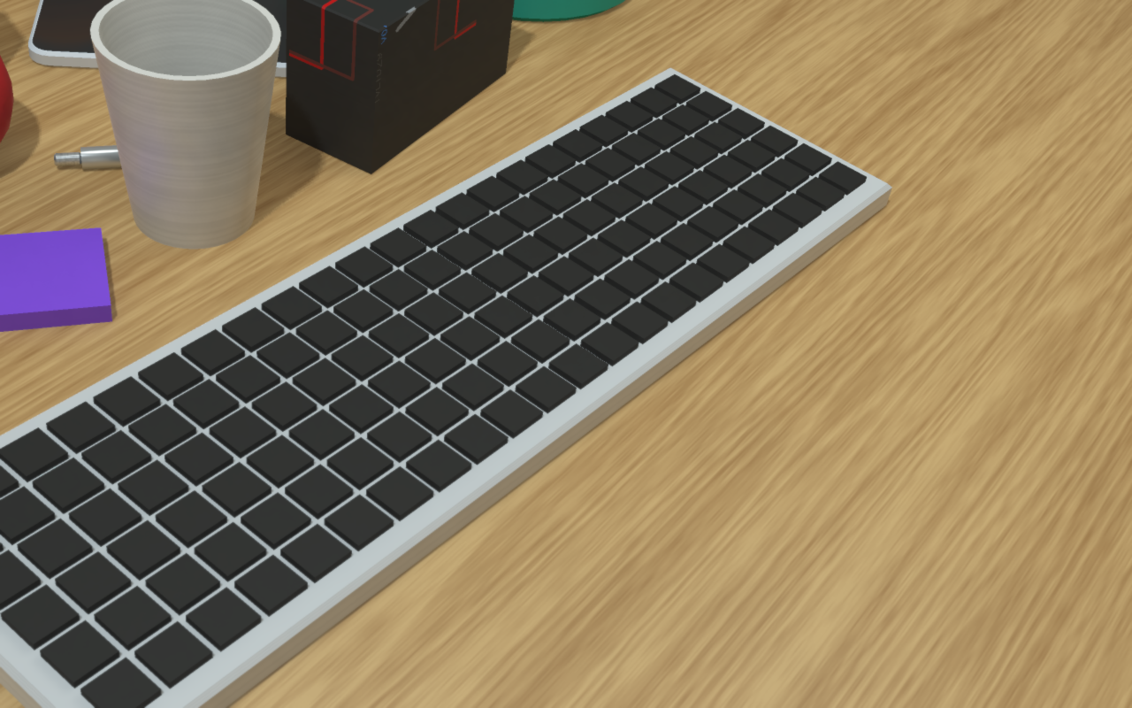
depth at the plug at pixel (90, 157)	639 millimetres.
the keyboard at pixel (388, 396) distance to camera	541 millimetres.
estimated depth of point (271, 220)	635 millimetres.
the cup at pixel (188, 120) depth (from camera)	564 millimetres.
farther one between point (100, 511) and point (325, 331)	Point (325, 331).
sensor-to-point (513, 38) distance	773 millimetres.
